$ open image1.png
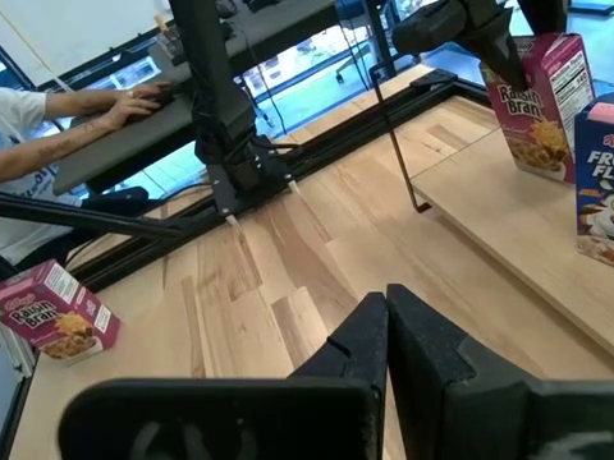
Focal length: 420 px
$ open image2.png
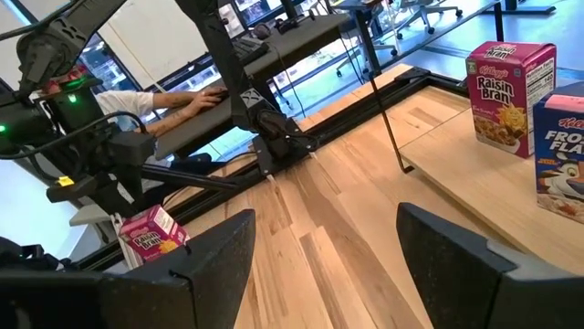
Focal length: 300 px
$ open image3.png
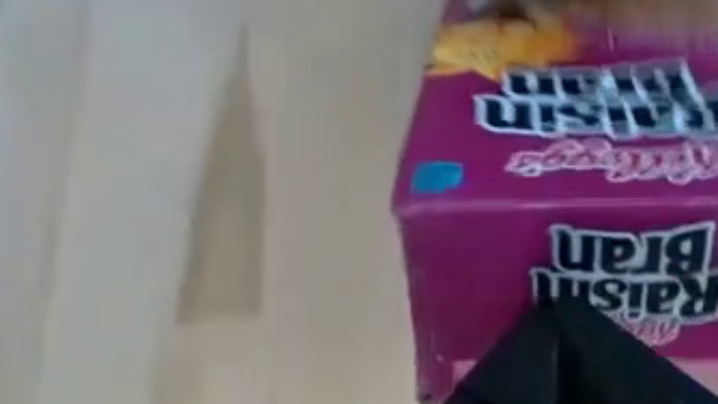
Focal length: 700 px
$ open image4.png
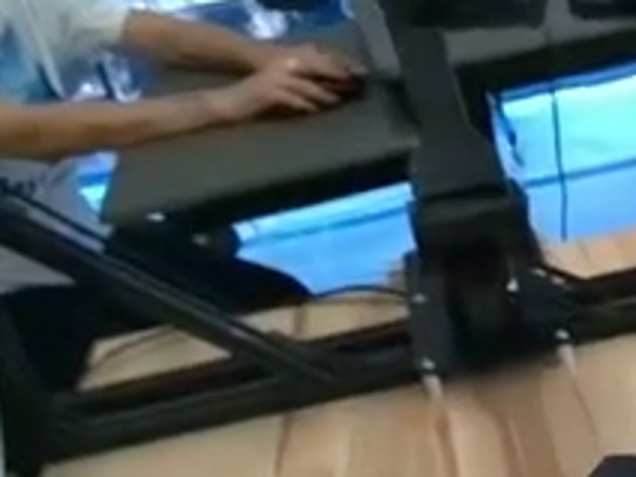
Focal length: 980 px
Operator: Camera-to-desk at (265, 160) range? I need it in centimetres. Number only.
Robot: 114.9
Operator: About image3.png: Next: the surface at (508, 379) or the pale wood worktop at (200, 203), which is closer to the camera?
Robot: surface at (508, 379)
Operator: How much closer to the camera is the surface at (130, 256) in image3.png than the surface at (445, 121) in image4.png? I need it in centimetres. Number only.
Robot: 47.7
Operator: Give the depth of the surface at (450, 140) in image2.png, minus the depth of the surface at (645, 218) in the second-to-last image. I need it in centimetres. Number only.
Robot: 34.2
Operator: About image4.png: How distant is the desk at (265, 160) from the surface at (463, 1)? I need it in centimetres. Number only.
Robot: 74.4
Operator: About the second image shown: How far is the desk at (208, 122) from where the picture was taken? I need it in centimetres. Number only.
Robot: 99.2
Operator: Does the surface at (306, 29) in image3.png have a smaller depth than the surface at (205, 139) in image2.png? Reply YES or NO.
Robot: YES
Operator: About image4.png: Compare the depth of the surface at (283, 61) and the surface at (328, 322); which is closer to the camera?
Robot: surface at (328, 322)
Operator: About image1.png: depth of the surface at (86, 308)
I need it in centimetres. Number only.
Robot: 51.8
